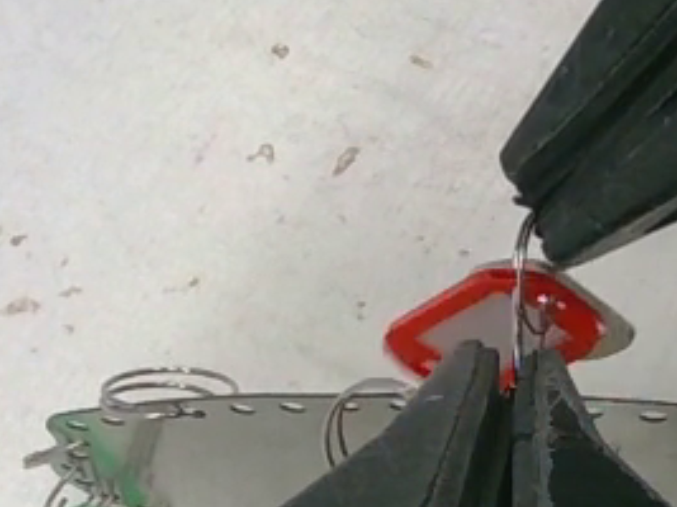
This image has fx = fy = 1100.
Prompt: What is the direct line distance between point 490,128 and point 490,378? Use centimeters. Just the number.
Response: 21.3

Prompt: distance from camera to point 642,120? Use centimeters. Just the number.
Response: 11.8

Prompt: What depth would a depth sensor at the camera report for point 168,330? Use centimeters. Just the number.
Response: 30.9

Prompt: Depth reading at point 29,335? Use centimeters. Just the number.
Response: 31.1

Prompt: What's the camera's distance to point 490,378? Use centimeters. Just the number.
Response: 12.8

